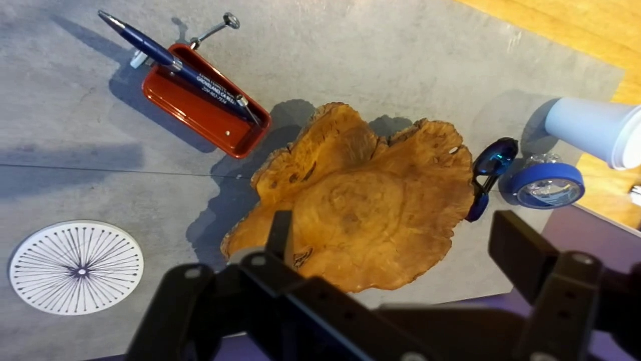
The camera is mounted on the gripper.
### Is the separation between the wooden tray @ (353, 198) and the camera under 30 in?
yes

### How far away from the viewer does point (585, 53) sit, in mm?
524 mm

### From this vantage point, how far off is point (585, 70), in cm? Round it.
54 cm

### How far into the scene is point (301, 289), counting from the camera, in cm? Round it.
9 cm

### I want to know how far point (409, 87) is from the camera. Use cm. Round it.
42 cm

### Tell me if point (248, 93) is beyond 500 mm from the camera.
no

